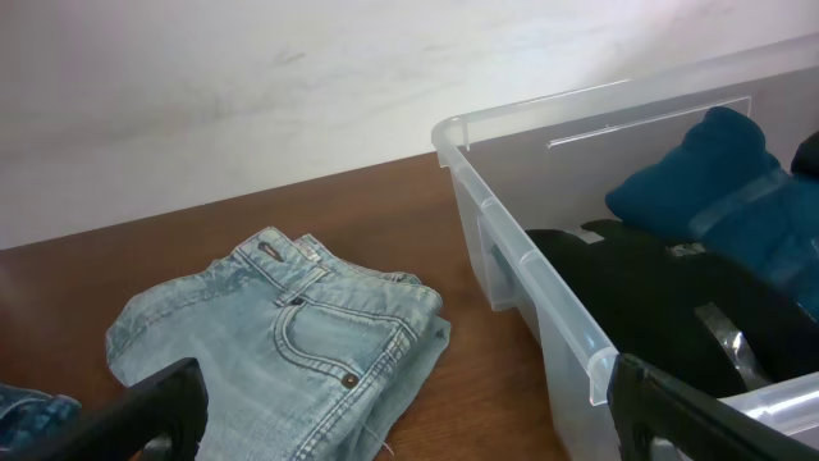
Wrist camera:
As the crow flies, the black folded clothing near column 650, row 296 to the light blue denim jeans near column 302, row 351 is 22cm.
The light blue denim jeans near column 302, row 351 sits 28cm from the camera.
